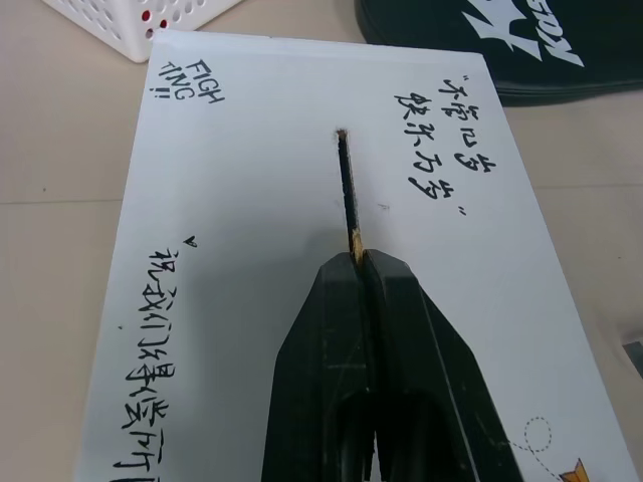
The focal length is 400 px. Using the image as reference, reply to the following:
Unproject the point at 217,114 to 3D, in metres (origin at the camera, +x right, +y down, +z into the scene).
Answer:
(-0.035, -0.043, 0.132)

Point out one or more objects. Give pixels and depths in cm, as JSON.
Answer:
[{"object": "gold coin", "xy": [356, 243], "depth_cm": 9.4}]

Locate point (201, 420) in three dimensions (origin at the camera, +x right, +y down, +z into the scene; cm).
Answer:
(-2.8, 4.1, 9.1)

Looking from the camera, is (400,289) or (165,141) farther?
(165,141)

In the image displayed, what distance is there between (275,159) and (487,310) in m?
0.079

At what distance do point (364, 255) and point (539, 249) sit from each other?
7.2 centimetres

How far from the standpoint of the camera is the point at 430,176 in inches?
5.30

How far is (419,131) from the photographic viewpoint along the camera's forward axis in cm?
14.6

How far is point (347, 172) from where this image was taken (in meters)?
0.125

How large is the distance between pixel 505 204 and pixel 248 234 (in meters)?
0.085

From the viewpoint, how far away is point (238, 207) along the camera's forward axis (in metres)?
0.118

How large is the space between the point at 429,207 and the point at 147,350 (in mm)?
91

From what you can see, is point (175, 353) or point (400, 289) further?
point (175, 353)

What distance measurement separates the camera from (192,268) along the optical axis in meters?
0.108

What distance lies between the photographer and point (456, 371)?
6.1cm

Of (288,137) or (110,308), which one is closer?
(110,308)

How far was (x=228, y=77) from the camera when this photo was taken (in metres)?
0.140

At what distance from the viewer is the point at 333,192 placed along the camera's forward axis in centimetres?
12.1
